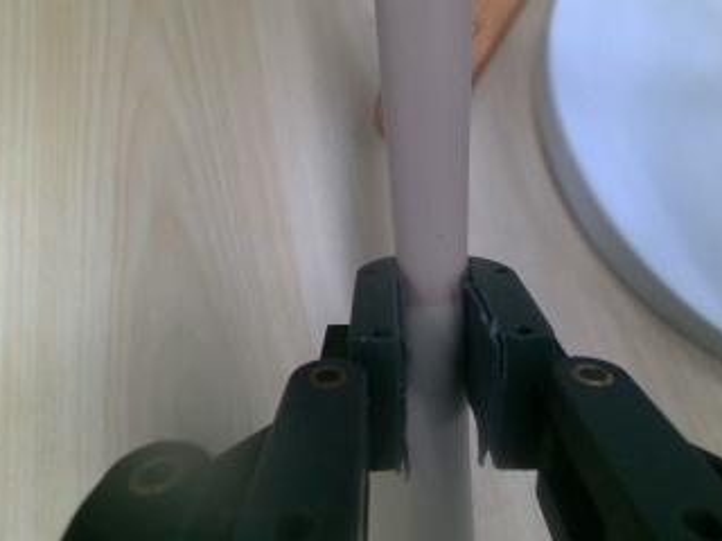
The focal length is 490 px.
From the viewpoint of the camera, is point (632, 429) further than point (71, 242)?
No

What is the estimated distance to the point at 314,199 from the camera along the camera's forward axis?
0.496ft

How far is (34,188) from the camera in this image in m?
0.150

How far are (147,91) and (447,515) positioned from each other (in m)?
0.152

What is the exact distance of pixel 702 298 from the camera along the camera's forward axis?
13.3 centimetres

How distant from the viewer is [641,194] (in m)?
0.143

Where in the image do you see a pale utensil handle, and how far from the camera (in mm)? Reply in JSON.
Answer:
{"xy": [427, 147], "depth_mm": 82}

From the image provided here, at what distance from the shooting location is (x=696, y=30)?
6.43 inches

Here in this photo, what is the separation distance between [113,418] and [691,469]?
12.9 centimetres

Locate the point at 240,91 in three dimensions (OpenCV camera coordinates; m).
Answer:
(-0.039, -0.059, 0.162)

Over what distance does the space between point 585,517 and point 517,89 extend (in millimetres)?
142

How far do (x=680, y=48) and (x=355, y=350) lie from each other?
0.539ft

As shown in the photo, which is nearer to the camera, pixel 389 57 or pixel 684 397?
pixel 389 57

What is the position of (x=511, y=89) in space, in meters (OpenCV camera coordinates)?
(0.052, -0.063, 0.165)

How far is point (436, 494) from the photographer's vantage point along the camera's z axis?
9.9 centimetres

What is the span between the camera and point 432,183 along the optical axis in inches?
3.36

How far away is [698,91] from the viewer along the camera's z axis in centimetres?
15.5

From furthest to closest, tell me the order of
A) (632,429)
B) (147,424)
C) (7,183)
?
(7,183)
(147,424)
(632,429)
